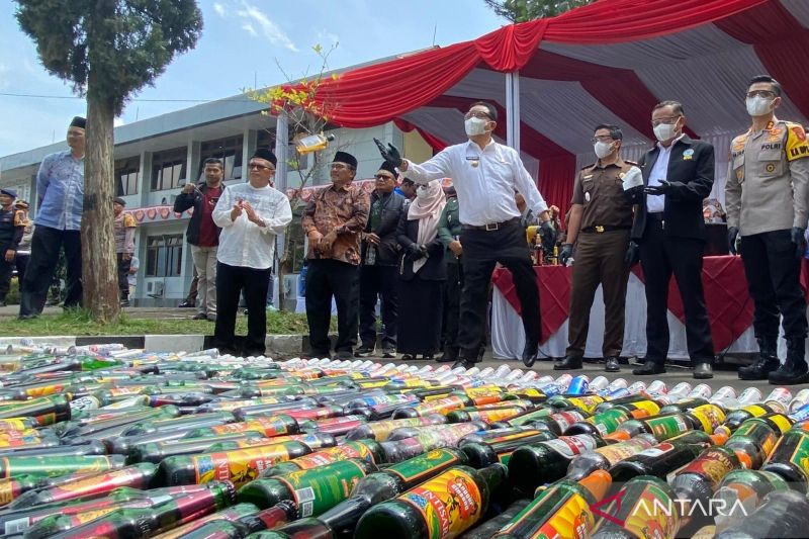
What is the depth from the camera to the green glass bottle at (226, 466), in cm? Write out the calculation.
Edge pixels: (160, 470), (310, 451)
Actual span parallel to the image plane ≈ 34.3 cm
Apparent span = sqrt((310 - 160)^2 + (470 - 451)^2) = 151 px
Focal length ≈ 670 px
Depth = focal length * actual span / apparent span = 670 * 34.3 / 151 = 152.2 cm
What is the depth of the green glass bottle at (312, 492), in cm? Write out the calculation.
Edge pixels: (238, 499), (372, 470)
Actual span parallel to the image plane ≈ 26.9 cm
Apparent span = sqrt((372 - 238)^2 + (499 - 470)^2) = 137 px
Depth = focal length * actual span / apparent span = 670 * 26.9 / 137 = 131.6 cm
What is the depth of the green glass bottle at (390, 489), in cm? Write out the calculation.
Edge pixels: (325, 524), (451, 447)
Actual span parallel to the image plane ≈ 28.8 cm
Apparent span = sqrt((451 - 325)^2 + (524 - 447)^2) = 148 px
Depth = focal length * actual span / apparent span = 670 * 28.8 / 148 = 130.4 cm
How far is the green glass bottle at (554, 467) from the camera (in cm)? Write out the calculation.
Edge pixels: (511, 487), (599, 438)
Actual span parallel to the image plane ≈ 22.4 cm
Apparent span = sqrt((599 - 511)^2 + (487 - 438)^2) = 101 px
Depth = focal length * actual span / apparent span = 670 * 22.4 / 101 = 148.6 cm
